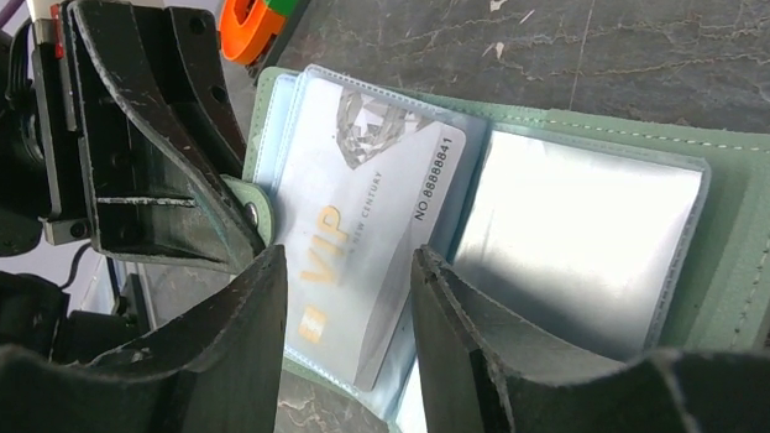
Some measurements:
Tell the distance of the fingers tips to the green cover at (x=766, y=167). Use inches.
3.9 inches
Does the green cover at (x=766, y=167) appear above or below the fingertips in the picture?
above
